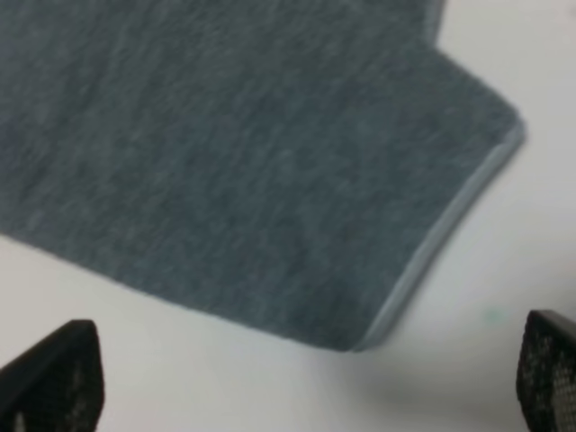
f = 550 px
[request] Give me the range from the camera to the spot at (508,343). Round it.
[reply] Roughly 11 inches.
[request] Estimate how far from the lens the spot at (500,188) is. Round it.
[reply] Roughly 11 inches from the viewpoint.
[request] Which one is closer to the lens, the spot at (35,163) or the spot at (211,411), in this image?
[reply] Going with the spot at (35,163).
[request] How far is the spot at (76,313) from where the picture was taken? Round it.
[reply] 11 inches from the camera.
